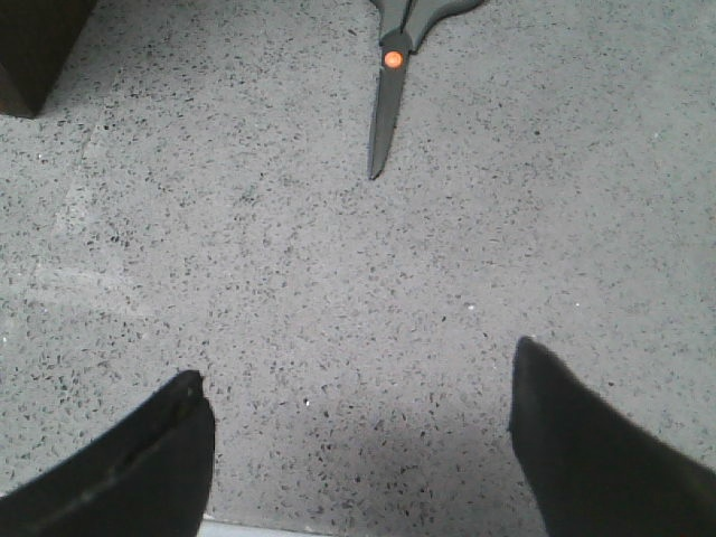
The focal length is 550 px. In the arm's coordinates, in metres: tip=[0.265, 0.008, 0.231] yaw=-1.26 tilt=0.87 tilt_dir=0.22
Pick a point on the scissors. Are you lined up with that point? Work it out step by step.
Scissors: pixel (406, 19)
Going straight down, the gripper lands at: (339, 483)
Error right in the picture: about 0.040 m
Error up in the picture: about 0.260 m
Picture right, in the arm's axes = (cos(yaw), sin(yaw)) = (cos(-1.26), sin(-1.26)) = (0.306, -0.952)
Picture up, in the arm's axes = (-sin(yaw), cos(yaw)) = (0.952, 0.306)
Move = error right * picture right + error up * picture up = 0.040 * (0.306, -0.952) + 0.260 * (0.952, 0.306) = (0.260, 0.041) m
Target = tip + move = (0.265, 0.008) + (0.260, 0.041) = (0.525, 0.049) m
Distance to move = sqrt(0.260^2 + 0.041^2) = 0.263 m
Lined up (within 0.02 m)? 0.263 >= 0.02, so no
